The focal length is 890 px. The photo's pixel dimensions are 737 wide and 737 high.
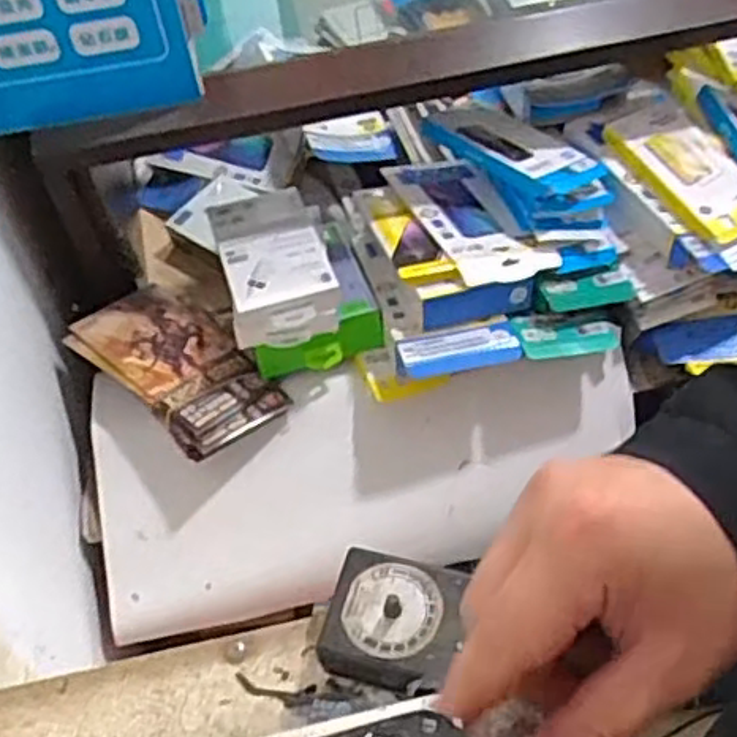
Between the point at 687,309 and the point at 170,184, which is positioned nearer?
the point at 687,309

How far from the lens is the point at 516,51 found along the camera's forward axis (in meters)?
0.928

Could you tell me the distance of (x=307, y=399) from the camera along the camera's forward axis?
96.6cm

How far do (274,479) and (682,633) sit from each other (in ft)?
2.357

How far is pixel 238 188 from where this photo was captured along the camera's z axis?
46.74 inches

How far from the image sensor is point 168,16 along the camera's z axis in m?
0.860

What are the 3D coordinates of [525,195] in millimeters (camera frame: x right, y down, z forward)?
(168, -184, 950)

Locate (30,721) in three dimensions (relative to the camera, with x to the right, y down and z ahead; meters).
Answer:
(-0.141, 0.149, 0.377)

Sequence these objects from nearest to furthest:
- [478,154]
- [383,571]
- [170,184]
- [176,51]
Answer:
[383,571]
[176,51]
[478,154]
[170,184]

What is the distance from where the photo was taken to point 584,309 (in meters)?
0.954

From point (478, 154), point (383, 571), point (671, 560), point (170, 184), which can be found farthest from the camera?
point (170, 184)

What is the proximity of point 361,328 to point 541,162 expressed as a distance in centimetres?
26.4

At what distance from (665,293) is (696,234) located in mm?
72

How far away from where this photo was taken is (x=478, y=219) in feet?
3.214

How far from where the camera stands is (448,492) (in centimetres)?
94.9

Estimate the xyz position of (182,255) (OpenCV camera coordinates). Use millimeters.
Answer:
(-237, -144, 1166)

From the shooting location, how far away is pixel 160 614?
913 mm

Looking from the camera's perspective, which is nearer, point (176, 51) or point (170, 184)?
point (176, 51)

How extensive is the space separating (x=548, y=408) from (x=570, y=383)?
38 mm

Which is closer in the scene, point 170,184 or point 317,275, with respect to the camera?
point 317,275

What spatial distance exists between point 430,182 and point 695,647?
0.841 meters

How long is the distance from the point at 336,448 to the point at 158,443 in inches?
7.38

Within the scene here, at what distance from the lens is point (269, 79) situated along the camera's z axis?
92.4 centimetres
